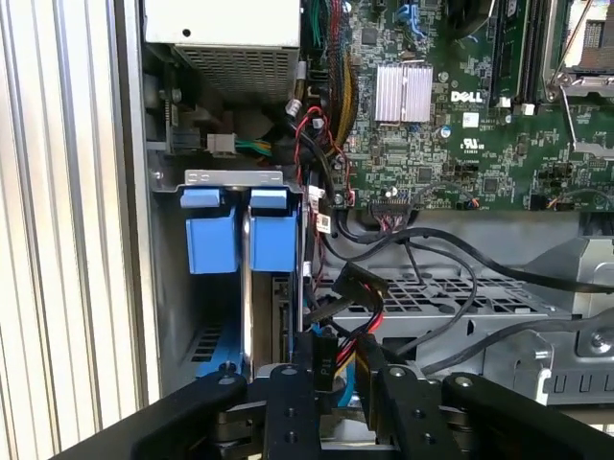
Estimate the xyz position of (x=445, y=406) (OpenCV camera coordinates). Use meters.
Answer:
(0.038, 0.048, 0.104)

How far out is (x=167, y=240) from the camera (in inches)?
7.40

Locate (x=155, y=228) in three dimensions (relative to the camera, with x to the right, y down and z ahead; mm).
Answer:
(-69, -3, 172)

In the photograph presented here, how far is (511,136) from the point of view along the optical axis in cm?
31.1

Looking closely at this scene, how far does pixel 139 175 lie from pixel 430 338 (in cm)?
20.0

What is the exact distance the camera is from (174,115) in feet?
0.598

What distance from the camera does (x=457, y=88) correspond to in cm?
30.1

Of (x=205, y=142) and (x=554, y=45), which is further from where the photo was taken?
(x=554, y=45)

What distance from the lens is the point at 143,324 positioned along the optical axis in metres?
0.172

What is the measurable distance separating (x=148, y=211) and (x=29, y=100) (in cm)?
23.2

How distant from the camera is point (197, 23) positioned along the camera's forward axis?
0.151m

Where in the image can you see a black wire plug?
(325, 357)

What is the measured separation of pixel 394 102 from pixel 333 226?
4.36 inches

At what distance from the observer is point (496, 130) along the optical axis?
0.310 meters

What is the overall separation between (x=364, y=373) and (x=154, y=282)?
10.1 cm

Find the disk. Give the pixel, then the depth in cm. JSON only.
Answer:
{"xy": [273, 244], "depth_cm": 17.8}

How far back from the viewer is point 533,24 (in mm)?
277

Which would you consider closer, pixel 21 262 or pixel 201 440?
pixel 201 440

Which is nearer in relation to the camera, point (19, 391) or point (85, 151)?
point (85, 151)
